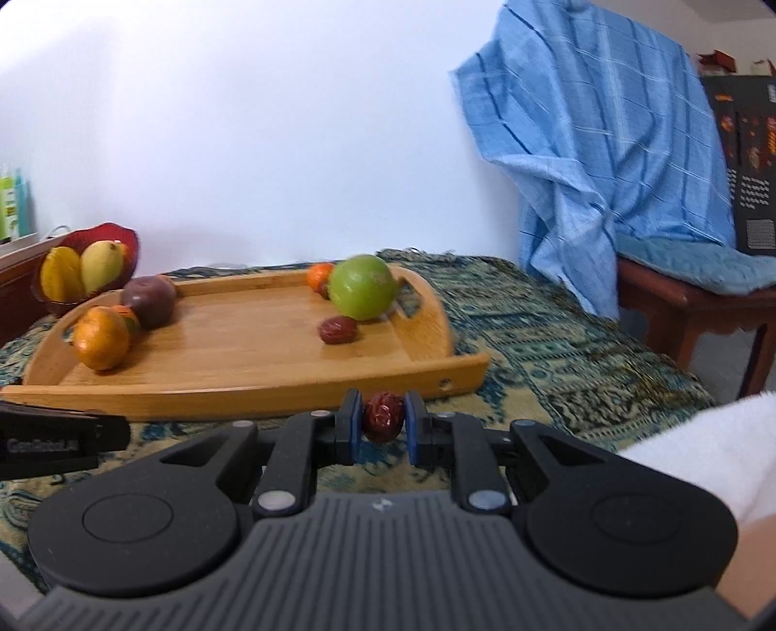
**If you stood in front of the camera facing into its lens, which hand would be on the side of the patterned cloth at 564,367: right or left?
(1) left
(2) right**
1

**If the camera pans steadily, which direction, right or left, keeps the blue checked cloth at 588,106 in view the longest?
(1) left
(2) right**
2

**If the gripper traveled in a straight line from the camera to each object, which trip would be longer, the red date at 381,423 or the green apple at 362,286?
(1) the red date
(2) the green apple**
2

